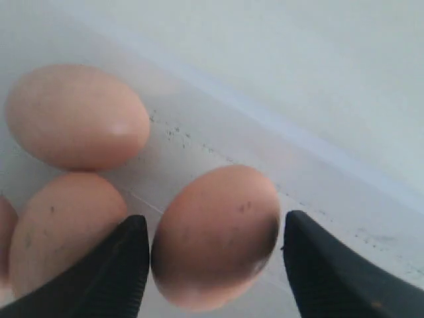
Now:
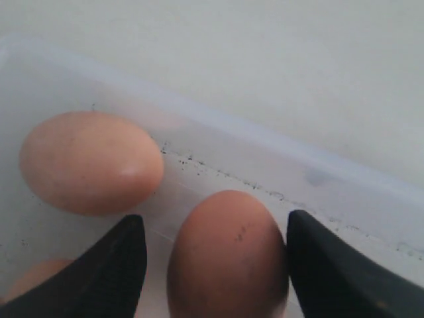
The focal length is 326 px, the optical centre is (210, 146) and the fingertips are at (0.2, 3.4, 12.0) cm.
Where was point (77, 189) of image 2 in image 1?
[63, 143]
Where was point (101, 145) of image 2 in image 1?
[91, 101]
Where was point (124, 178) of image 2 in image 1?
[111, 138]
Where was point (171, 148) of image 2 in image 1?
[160, 116]
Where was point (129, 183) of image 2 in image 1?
[115, 144]
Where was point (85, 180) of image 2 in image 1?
[71, 135]
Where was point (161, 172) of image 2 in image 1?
[147, 139]
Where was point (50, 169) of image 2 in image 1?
[36, 119]
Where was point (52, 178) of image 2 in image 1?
[37, 129]
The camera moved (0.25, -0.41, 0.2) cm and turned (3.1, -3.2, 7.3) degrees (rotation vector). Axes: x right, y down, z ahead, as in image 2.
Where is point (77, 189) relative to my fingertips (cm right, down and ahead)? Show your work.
Match in image 1: (63, 143)
Lens distortion: small
Corrected for the turn = (63, 143) rotated by (-3.1, 3.2, -7.3) degrees = (86, 178)
Parallax in y = 178 - 189 = -11 px
Pixels from centre = 178 - 146 = 32 px
Depth = (focal length · move down - pixels from centre · move ahead) / parallax = (326 · (-0.41) - 32 · 0.2) / (-11) = (-133.66 - 6.4) / (-11) = -140.06 / (-11) = 12.7 cm
Right of the camera = (x - centre x) · depth / focal length = (77 - 210) · 12.7 / 326 = -5.2 cm
Down from the camera = (y - centre y) · depth / focal length = (189 - 146) · 12.7 / 326 = 1.7 cm
Offset = (right, down, depth) - fingertips = (-5.2, 1.7, 12.7) - (0.2, 3.4, 12.0) = (-5.4, -1.7, 0.7) cm
Between the fingers? no
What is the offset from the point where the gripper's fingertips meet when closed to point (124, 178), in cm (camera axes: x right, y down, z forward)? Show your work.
Match in image 1: (111, 138)
Lens distortion: small
Corrected for the turn = (111, 138) rotated by (-3.1, 3.2, -7.3) degrees = (131, 167)
Parallax in y = 167 - 178 = -11 px
Pixels from centre = 167 - 146 = 21 px
Depth = (focal length · move down - pixels from centre · move ahead) / parallax = (326 · (-0.41) - 21 · 0.2) / (-11) = (-133.66 - 4.2) / (-11) = -137.86 / (-11) = 12.5 cm
Right of the camera = (x - centre x) · depth / focal length = (124 - 210) · 12.5 / 326 = -3.3 cm
Down from the camera = (y - centre y) · depth / focal length = (178 - 146) · 12.5 / 326 = 1.2 cm
Offset = (right, down, depth) - fingertips = (-3.3, 1.2, 12.5) - (0.2, 3.4, 12.0) = (-3.5, -2.2, 0.5) cm
Between the fingers? maybe
